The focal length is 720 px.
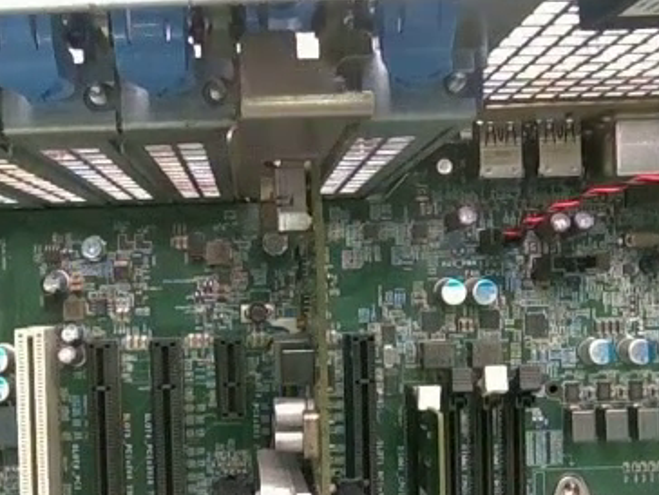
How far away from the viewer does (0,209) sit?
0.723 ft

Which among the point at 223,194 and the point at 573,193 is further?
the point at 573,193

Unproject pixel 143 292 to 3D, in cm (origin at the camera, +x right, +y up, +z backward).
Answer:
(-6.0, -1.5, -22.4)

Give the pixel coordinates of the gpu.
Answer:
[294, 439]

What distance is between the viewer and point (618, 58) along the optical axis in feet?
0.556

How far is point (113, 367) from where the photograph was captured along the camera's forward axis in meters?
0.218

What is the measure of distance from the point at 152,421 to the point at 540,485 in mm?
126

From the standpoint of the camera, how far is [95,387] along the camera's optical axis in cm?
21.7

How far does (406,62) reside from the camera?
0.115 metres

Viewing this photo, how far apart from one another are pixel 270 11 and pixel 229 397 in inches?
5.39

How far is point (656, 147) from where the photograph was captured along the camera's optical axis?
0.215m

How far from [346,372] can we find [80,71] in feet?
0.446

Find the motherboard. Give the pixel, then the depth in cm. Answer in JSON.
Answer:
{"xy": [536, 312], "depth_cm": 23.7}

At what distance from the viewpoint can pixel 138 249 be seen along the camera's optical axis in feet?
0.738

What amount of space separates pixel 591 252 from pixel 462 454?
0.251 ft

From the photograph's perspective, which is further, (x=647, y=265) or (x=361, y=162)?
(x=647, y=265)

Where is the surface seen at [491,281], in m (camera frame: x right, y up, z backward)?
(0.051, -0.011, -0.236)

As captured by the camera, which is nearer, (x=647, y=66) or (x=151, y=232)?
(x=647, y=66)

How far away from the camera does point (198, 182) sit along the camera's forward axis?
18.6 cm
